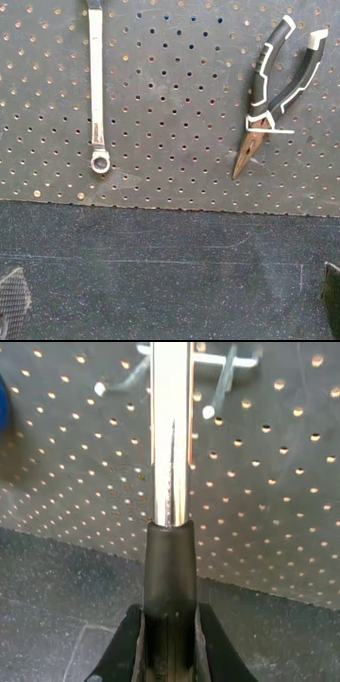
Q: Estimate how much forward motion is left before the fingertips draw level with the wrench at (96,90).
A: 24.1 centimetres.
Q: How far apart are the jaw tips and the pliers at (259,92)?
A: 25.3 centimetres.
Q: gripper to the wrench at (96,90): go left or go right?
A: Left.
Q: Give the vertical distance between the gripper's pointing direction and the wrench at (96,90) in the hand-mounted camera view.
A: 0.8 centimetres up.
